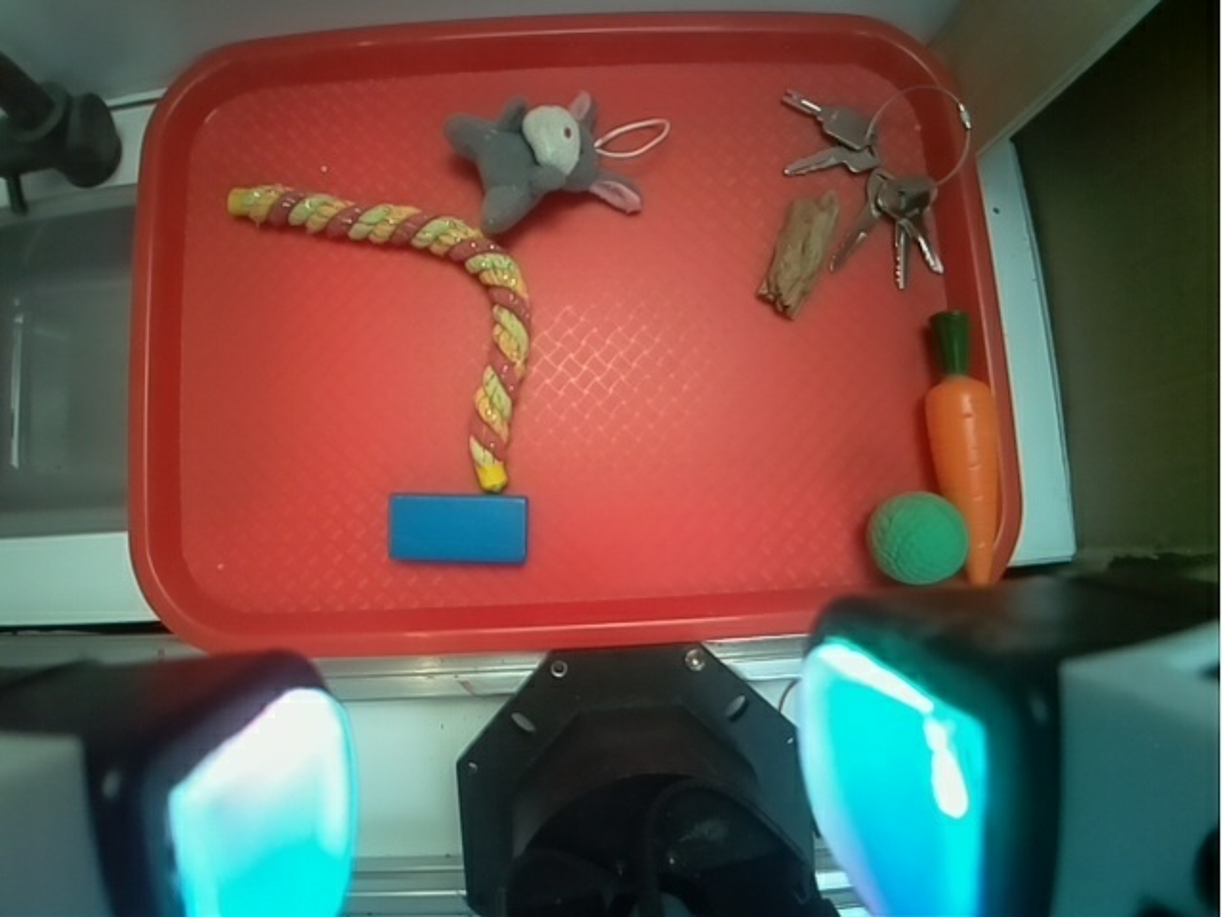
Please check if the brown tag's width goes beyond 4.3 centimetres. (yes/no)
No.

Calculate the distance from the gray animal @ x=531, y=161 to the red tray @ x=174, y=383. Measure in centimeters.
Roughly 20.1 centimetres.

